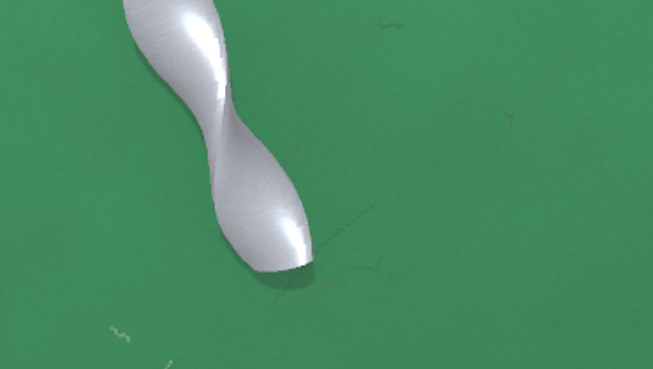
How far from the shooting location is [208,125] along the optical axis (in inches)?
6.53

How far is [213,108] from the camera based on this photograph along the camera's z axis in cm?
16.5

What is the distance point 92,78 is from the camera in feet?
0.57

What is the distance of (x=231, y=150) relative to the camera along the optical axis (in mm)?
167
